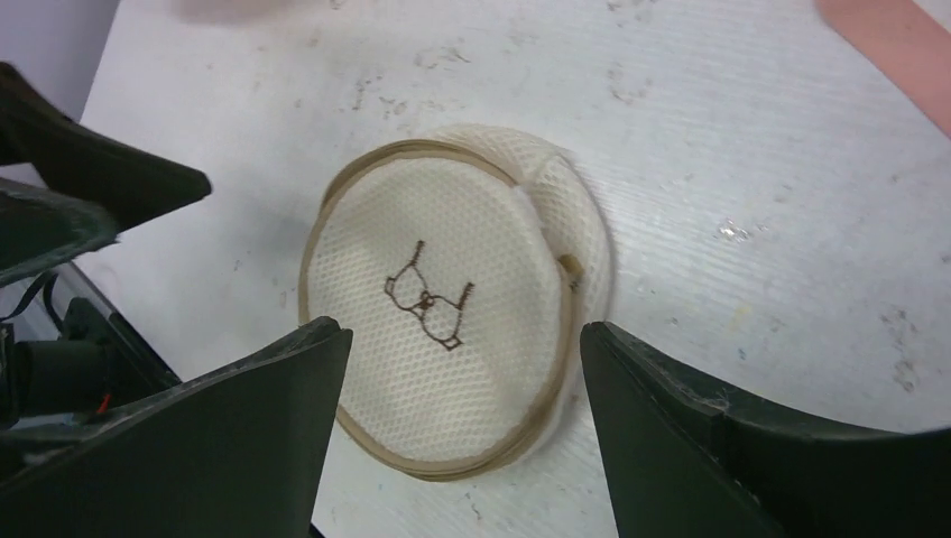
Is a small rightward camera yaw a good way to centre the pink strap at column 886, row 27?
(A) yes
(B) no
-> (A) yes
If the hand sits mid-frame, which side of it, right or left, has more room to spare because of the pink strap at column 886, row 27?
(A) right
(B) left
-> (B) left
